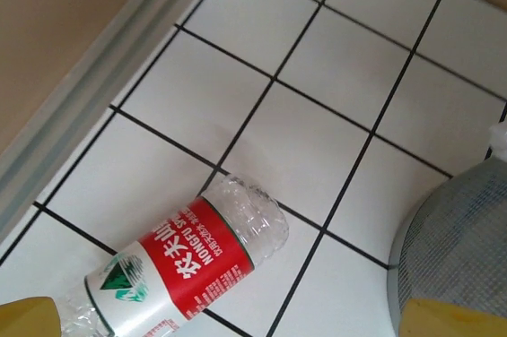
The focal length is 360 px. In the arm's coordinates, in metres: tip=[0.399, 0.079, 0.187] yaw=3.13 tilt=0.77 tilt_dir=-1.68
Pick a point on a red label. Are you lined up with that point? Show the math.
Red label: at (199, 256)
Going straight down, the gripper lands at: (207, 304)
Gap right in the image ≈ -0.006 m
Gap up in the image ≈ 0.028 m
Image right, in the arm's axes = (cos(yaw), sin(yaw)) = (cos(3.13), sin(3.13)) = (-1.000, 0.012)
Image up, in the arm's axes = (-sin(yaw), cos(yaw)) = (-0.012, -1.000)
Move = gap right * image right + gap up * image up = -0.006 * (-1.000, 0.012) + 0.028 * (-0.012, -1.000) = (0.006, -0.028) m
Target = tip + move = (0.399, 0.079) + (0.006, -0.028) = (0.405, 0.051) m
Distance to move = sqrt(0.006^2 + (-0.028)^2) = 0.029 m
Lined up (within 0.02 m)? 0.029 >= 0.02, so no
